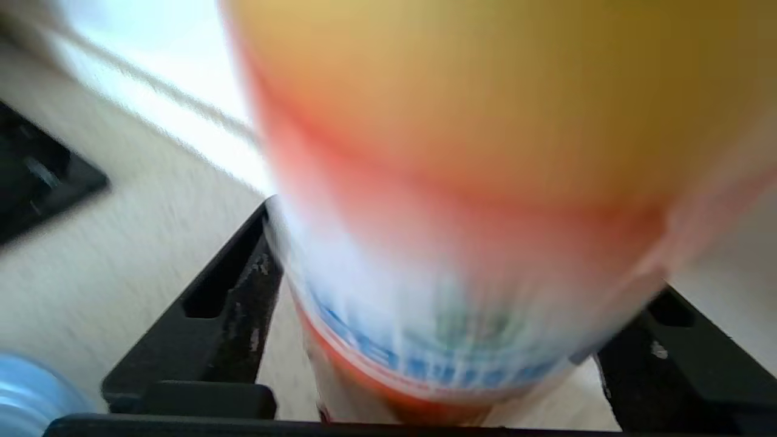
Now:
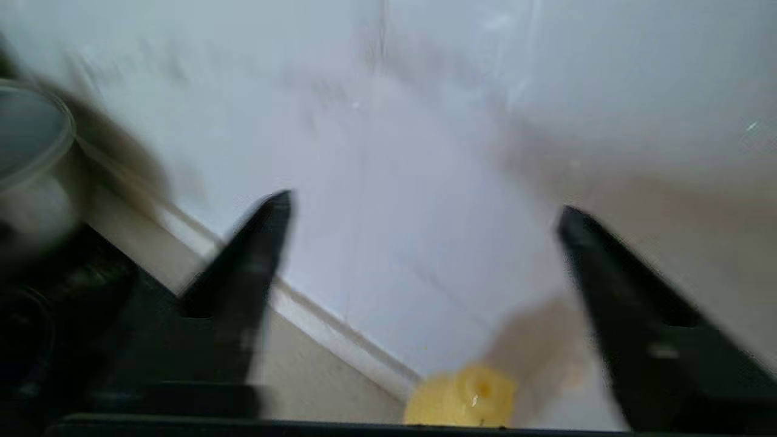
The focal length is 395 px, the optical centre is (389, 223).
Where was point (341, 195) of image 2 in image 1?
out of view
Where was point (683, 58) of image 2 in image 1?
out of view
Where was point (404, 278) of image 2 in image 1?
out of view
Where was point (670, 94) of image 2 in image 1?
out of view
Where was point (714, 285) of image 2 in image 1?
out of view
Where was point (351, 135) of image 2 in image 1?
out of view
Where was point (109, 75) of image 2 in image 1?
out of view
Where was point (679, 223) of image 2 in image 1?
out of view
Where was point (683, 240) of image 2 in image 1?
out of view
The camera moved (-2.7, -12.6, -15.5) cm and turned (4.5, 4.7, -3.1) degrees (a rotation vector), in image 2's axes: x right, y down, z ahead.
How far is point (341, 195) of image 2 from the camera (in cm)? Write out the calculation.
Same point in image 1: out of view, so can't triangulate
Depth by eye ≈ 29.8 cm
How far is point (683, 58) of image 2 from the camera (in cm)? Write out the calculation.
Same point in image 1: out of view, so can't triangulate
Depth by eye ≈ 13.4 cm
